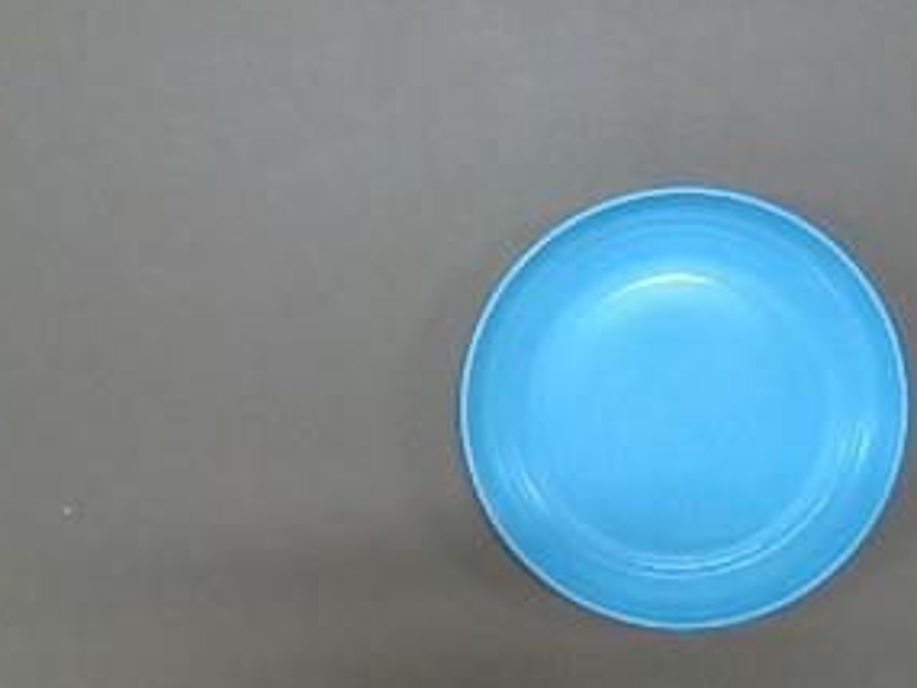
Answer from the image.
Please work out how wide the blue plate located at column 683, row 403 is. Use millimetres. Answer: 197 mm.
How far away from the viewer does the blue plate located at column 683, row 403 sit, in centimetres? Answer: 57.0 cm.
